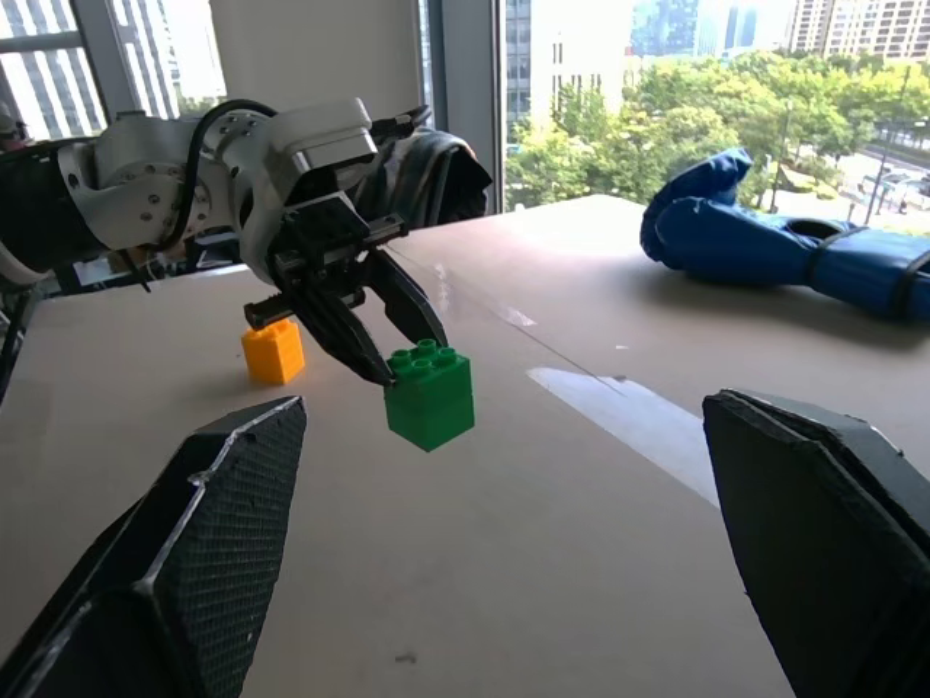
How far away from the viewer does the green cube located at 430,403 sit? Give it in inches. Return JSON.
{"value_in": 10.2}
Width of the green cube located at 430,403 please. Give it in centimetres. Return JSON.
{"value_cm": 4.0}
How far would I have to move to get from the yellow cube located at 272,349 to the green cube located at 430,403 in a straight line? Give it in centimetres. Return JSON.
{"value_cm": 20.1}
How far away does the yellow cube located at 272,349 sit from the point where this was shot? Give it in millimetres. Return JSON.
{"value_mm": 418}
